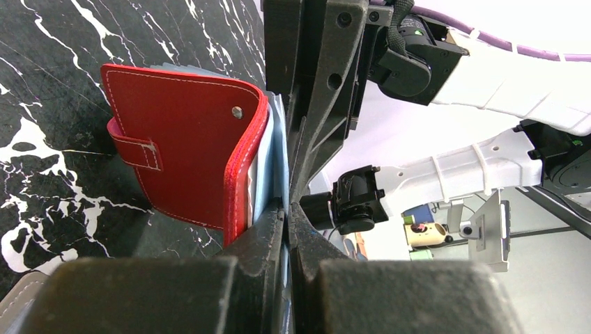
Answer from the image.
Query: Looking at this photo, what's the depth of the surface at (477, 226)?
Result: 35.0 inches
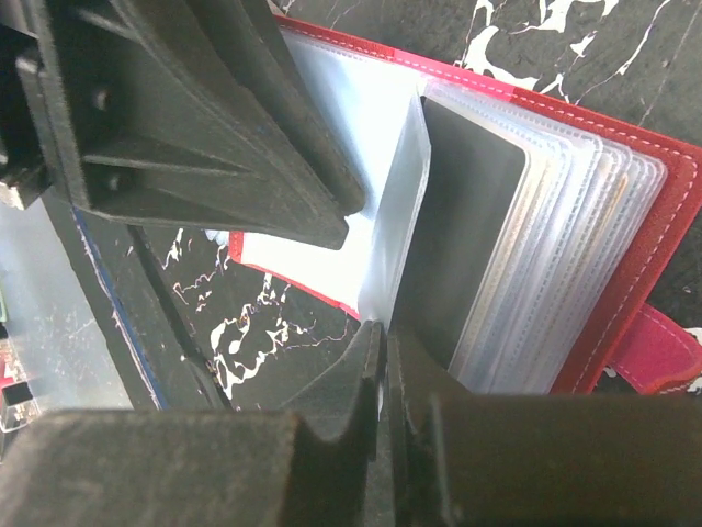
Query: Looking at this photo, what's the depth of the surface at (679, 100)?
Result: 4.3 inches
